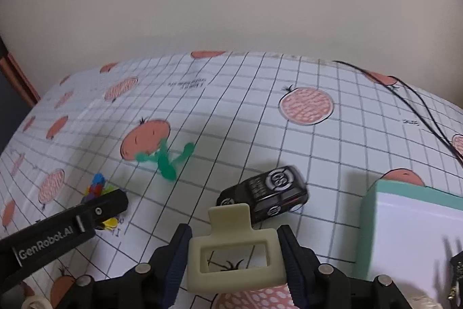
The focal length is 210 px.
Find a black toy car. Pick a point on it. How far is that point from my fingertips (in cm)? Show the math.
Where the fingertips would meet: pixel (233, 231), depth ≈ 12.9 cm
Black toy car: pixel (274, 192), depth ≈ 14.3 cm
Ahead = object depth - fingertip depth = 14.3 - 12.9 = 1.4 cm
Right of the fingertips ≈ 2.9 cm
Down from the fingertips ≈ -2.3 cm
Total distance = sqrt(ahead^2 + right^2 + down^2) = sqrt(1.4^2 + 2.9^2 + (-2.3)^2) = 4.0 cm
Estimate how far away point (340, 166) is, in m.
0.18
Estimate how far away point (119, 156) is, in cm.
23.1
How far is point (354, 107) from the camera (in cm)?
21.2
